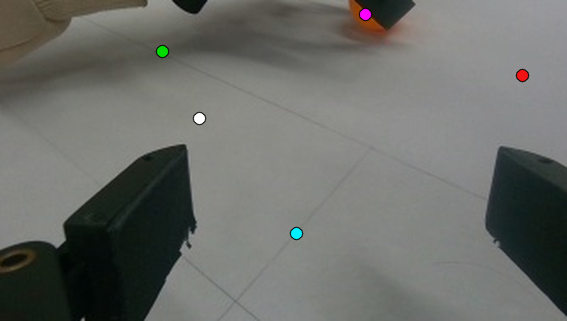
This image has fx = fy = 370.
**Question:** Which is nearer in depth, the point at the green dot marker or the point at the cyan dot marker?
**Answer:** the point at the cyan dot marker

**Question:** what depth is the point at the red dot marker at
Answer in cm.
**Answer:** 20.3cm

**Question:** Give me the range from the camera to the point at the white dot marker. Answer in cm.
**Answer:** 20.9cm

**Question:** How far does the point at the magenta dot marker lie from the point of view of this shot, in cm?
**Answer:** 23.5cm

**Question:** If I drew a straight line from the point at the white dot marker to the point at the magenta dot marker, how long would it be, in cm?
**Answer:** 12.6cm

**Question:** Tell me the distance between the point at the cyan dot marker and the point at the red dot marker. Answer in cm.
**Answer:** 16.3cm

